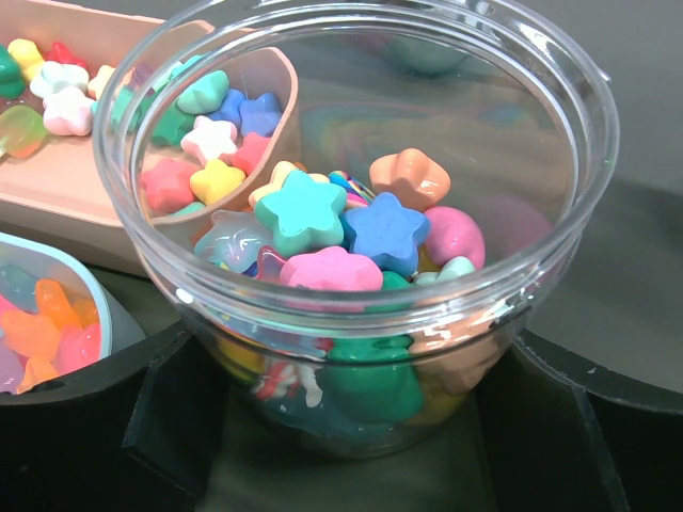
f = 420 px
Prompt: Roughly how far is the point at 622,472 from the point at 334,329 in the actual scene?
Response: 4.8 cm

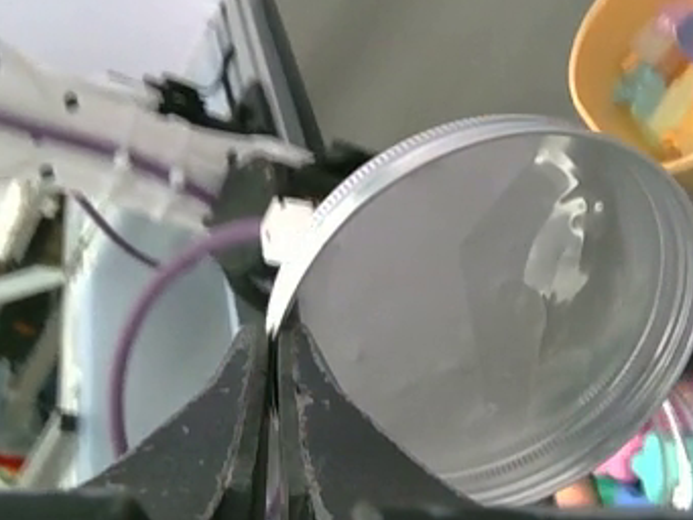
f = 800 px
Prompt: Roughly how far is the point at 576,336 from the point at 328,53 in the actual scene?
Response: 53.3 cm

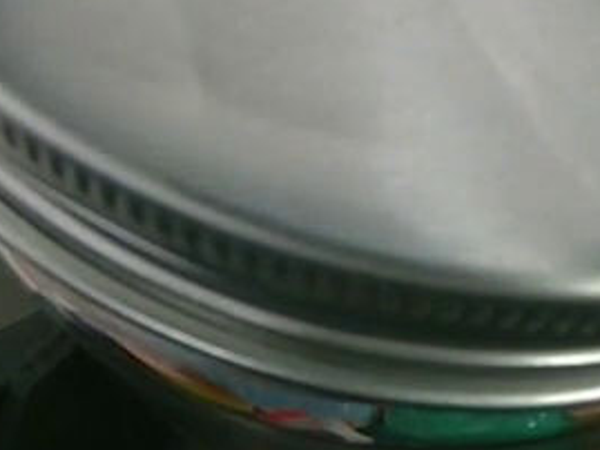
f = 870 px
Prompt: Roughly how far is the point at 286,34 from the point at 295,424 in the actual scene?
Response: 3.4 cm

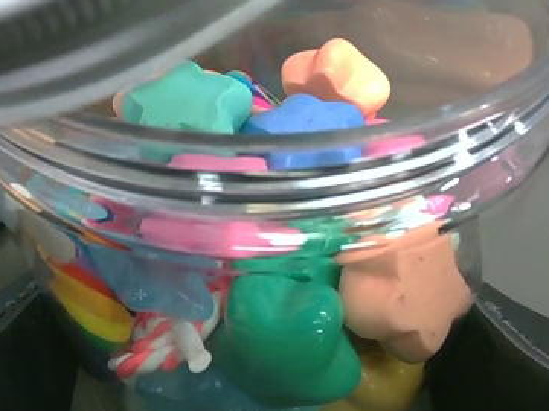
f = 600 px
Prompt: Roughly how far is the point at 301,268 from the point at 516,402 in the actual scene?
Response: 3.8 cm

